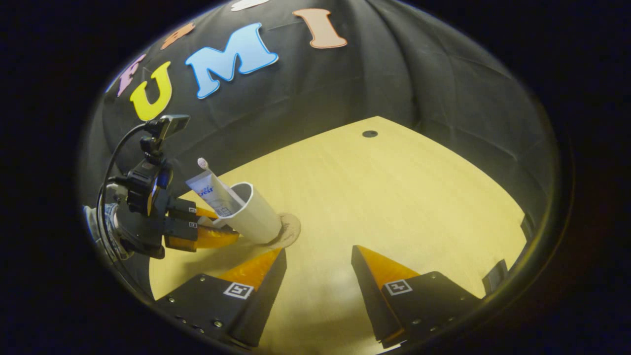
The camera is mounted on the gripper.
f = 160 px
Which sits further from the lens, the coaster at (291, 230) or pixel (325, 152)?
Pixel (325, 152) sits farther back.
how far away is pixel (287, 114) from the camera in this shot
Looks like 555 millimetres.
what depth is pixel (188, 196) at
It's about 505 millimetres away.
